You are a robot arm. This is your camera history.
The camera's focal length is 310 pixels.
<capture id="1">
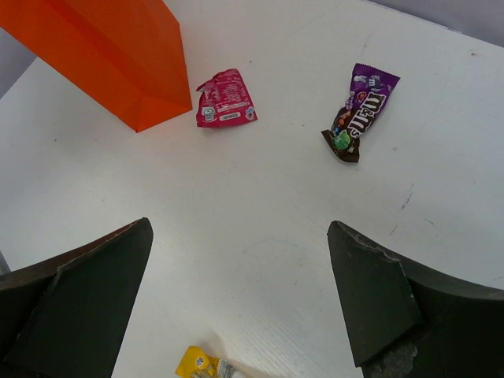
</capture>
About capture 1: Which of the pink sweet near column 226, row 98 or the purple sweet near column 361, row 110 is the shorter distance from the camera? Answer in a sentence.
Comparing the pink sweet near column 226, row 98 and the purple sweet near column 361, row 110, the smaller distance from the camera belongs to the purple sweet.
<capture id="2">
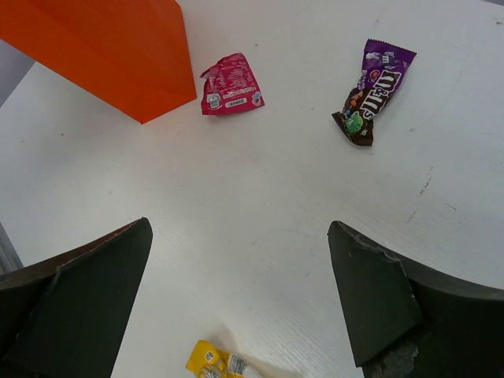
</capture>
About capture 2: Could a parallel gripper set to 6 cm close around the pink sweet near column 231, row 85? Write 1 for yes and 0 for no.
0
